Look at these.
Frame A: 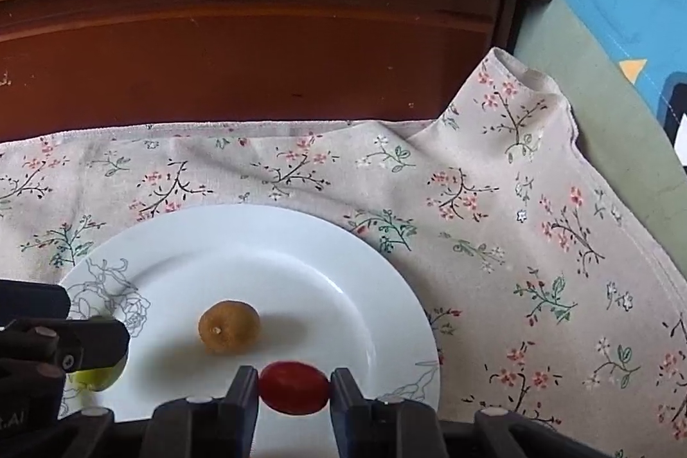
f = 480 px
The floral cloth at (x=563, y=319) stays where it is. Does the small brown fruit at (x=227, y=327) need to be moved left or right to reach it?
Right
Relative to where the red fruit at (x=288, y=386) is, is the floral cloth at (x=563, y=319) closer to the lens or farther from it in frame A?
Farther
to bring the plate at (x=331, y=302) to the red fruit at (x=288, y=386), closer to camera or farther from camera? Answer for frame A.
Closer
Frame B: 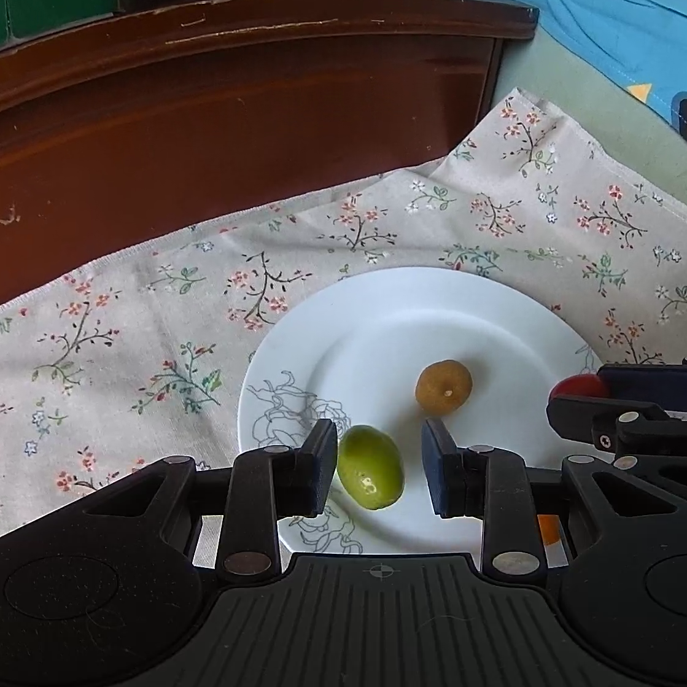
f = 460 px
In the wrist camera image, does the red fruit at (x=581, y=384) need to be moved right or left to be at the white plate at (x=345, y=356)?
Left
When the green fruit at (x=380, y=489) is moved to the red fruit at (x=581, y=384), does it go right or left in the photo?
Right
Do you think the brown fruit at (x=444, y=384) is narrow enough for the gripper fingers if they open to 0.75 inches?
No
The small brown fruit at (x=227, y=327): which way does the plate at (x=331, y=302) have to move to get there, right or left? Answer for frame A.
Left
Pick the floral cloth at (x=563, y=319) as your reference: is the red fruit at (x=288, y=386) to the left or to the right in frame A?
Left
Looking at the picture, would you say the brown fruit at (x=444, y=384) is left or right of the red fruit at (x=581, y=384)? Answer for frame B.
Left
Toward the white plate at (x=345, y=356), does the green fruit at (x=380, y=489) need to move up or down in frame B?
Up
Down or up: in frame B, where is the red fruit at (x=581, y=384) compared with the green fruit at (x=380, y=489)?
Up
